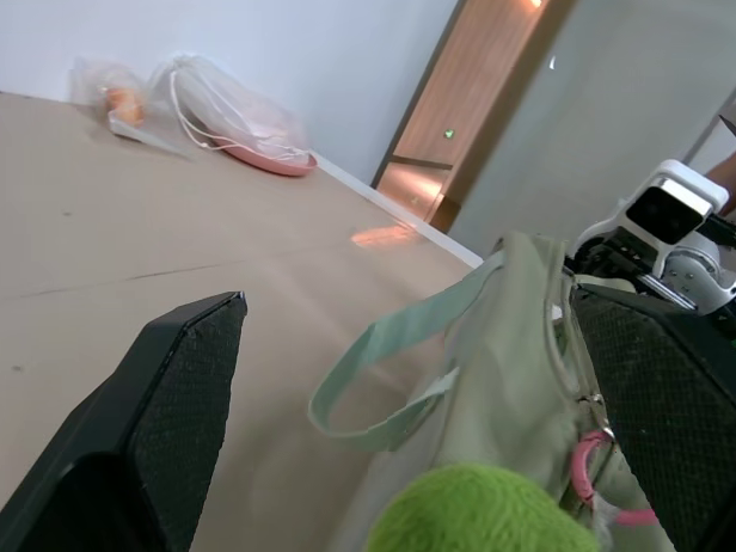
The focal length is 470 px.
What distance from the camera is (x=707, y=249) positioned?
32.5 cm

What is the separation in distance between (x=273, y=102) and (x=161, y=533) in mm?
835

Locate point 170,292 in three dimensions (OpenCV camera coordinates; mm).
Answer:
(-148, 12, 352)

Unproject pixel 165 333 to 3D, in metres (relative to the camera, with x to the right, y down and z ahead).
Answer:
(-0.032, 0.009, 0.075)

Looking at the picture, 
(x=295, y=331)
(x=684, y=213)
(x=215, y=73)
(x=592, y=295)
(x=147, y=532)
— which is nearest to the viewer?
(x=147, y=532)

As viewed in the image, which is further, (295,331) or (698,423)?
(295,331)

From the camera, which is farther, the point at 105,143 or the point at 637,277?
the point at 105,143

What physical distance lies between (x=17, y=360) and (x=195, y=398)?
0.235m

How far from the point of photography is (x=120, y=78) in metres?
0.626

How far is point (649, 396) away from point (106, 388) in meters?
0.082

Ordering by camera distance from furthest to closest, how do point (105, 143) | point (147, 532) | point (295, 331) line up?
point (105, 143), point (295, 331), point (147, 532)

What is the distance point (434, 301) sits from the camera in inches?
10.38

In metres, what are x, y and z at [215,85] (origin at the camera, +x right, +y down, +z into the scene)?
(-0.223, -0.281, 0.690)

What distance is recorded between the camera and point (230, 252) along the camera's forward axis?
0.448m

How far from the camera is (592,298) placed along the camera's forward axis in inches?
3.78

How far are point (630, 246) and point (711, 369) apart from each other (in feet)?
0.960

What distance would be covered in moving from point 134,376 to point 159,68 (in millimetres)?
742

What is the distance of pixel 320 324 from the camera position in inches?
15.94

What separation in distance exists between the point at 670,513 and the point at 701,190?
11.42 inches

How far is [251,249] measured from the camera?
0.474 meters

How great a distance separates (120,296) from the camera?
323 mm

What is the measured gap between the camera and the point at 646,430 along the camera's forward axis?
74mm
